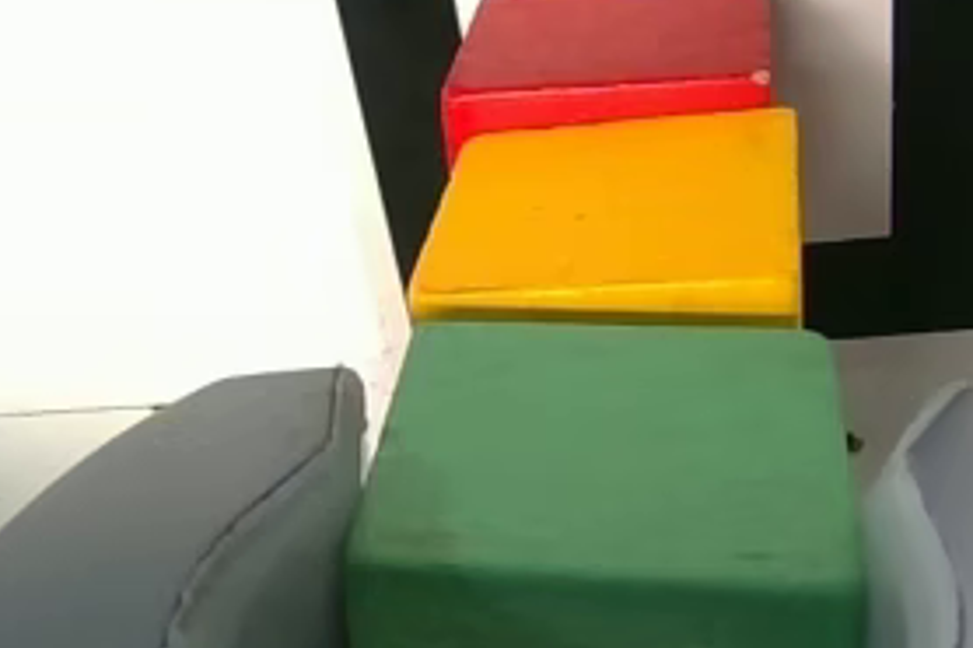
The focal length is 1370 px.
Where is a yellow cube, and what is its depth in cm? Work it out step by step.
Pixel: (663, 218)
Opposite edges: (439, 217), (796, 217)
Apparent size = 796 - 439 = 357 px
True size ≈ 3.9 cm
Distance = focal length * true size / apparent size = 1370 * 3.9 / 357 = 15.0 cm
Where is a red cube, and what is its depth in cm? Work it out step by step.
Pixel: (614, 50)
Opposite edges: (445, 82), (773, 23)
Apparent size = sqrt((773 - 445)^2 + (82 - 23)^2) = 333 px
True size ≈ 4.3 cm
Distance = focal length * true size / apparent size = 1370 * 4.3 / 333 = 17.7 cm
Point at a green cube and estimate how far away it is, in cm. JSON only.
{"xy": [607, 586], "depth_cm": 10.2}
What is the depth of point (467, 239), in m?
0.15
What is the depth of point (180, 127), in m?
0.23
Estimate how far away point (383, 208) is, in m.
0.23
